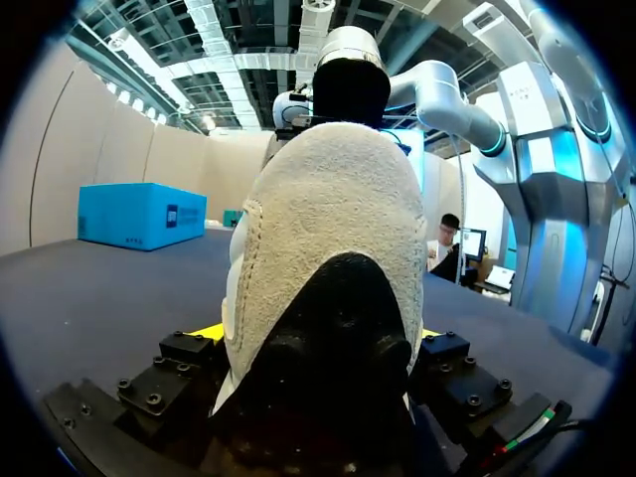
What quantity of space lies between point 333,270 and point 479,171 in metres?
0.721

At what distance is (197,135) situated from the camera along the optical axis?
2208 millimetres

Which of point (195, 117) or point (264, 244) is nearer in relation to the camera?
point (264, 244)

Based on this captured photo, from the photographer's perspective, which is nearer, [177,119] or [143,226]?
[143,226]

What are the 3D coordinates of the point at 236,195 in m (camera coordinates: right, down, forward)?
(-0.986, -0.590, 2.403)

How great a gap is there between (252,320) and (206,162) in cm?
296.8

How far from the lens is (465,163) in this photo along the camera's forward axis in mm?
2663

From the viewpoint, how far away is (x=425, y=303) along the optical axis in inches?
10.11

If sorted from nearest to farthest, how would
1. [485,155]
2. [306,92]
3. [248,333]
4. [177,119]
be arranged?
[248,333] → [306,92] → [485,155] → [177,119]

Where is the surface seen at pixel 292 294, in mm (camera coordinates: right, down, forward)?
(-7, 15, 60)

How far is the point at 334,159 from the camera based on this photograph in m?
0.069

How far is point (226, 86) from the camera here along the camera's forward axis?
321.3 centimetres

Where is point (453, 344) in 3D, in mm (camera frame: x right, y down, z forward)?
(56, 41, 65)

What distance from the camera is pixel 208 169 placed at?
2.401 m

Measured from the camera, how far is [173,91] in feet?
10.436

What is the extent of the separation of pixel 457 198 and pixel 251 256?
3.136 meters

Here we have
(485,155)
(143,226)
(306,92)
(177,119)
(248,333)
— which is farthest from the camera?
(177,119)

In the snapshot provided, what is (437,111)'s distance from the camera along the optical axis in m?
0.351

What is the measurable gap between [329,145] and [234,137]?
2.846 metres

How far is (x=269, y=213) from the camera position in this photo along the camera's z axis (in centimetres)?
6.7

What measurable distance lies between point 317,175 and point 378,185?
2.1 cm

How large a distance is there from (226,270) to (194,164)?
2.701m

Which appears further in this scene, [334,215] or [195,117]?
[195,117]
